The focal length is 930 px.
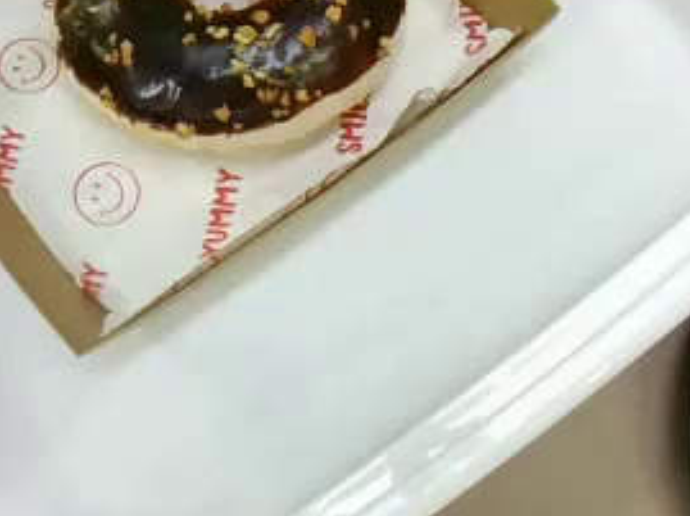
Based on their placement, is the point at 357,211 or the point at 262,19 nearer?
the point at 262,19

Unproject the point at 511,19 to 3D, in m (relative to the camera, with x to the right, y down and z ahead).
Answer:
(0.045, -0.062, 0.236)

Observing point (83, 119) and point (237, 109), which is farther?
point (83, 119)

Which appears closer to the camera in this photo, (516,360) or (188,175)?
(516,360)

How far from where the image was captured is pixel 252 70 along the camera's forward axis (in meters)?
0.213

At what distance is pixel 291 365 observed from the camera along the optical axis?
9.30 inches

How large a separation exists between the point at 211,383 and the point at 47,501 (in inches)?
2.17

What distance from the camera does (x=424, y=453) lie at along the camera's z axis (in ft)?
0.699

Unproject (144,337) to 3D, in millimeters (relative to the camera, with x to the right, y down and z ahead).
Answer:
(-52, 21, 239)

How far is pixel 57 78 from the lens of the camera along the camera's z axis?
0.819ft

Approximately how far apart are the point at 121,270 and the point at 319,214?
0.177 ft

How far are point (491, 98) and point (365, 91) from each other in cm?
3.5

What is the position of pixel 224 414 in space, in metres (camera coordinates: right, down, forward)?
(-0.031, 0.040, 0.235)

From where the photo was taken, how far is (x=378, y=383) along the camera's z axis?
0.767 ft

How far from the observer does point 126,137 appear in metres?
0.245

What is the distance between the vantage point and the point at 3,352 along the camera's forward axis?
240 millimetres

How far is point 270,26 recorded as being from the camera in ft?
0.701

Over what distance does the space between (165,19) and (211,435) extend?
10.5 cm

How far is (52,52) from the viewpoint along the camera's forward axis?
0.252m

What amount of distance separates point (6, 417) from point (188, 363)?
0.053 meters

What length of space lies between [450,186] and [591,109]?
0.044 metres
